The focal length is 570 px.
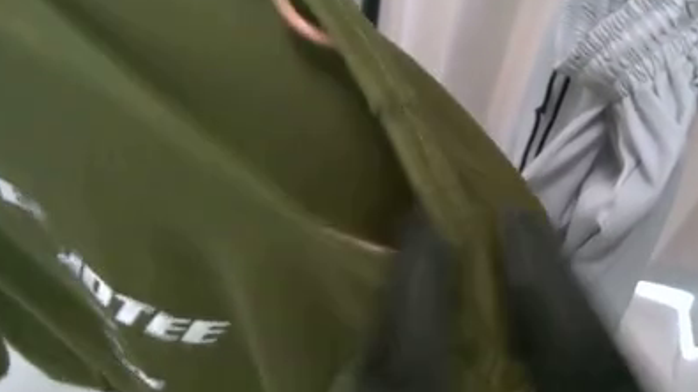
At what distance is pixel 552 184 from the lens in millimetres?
447

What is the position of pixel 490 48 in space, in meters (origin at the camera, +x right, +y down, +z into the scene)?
(0.340, -0.352, 1.340)

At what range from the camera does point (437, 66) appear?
1.480 metres

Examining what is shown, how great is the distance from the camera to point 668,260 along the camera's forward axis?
120.2 cm

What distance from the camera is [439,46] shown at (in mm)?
1462

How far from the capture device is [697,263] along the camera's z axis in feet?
3.784

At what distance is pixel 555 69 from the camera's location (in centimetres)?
45.7

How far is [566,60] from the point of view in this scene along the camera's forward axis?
0.418 metres

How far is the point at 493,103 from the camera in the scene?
143.0 cm

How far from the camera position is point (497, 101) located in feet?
4.643
